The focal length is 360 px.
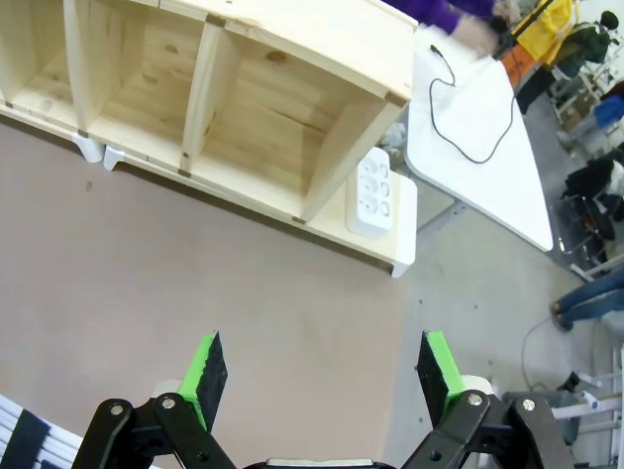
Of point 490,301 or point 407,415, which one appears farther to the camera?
point 490,301

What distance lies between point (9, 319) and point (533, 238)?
4.128 feet

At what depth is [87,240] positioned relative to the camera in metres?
0.47

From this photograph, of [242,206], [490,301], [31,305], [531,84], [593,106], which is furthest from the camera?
[593,106]

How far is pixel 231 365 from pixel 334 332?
0.575 feet

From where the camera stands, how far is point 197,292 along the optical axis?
505 mm

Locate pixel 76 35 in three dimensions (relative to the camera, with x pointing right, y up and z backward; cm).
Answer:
(-28.2, 24.1, -31.5)

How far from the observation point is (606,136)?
3.15 metres

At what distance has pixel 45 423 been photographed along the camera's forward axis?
0.33 metres

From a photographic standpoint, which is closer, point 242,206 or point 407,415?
point 242,206

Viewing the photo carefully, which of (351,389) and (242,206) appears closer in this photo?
(351,389)

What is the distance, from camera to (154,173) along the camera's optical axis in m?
0.55

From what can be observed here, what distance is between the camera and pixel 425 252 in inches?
78.10

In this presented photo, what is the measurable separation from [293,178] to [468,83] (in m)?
1.05

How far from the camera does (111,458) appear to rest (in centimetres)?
6.8

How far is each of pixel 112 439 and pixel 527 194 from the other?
125.4cm

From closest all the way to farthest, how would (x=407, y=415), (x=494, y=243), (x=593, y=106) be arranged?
(x=407, y=415), (x=494, y=243), (x=593, y=106)

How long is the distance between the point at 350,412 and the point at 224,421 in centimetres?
19.7

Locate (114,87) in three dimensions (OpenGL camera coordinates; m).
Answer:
(-0.323, 0.242, -0.490)

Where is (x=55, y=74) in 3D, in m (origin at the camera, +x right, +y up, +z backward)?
(-0.458, 0.289, -0.477)

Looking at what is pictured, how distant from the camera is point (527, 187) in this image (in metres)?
1.06

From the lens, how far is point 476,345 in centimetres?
183.7

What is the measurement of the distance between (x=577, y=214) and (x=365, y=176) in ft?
11.33
